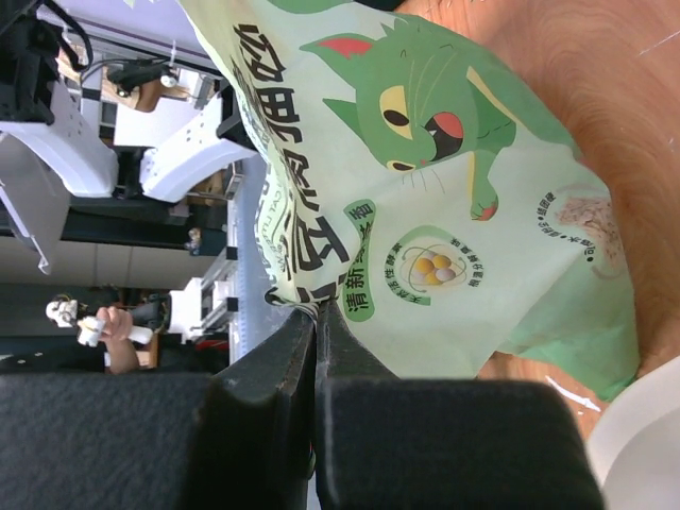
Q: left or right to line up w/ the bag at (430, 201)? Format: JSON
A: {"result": "right"}
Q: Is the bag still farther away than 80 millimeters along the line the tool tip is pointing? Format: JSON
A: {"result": false}
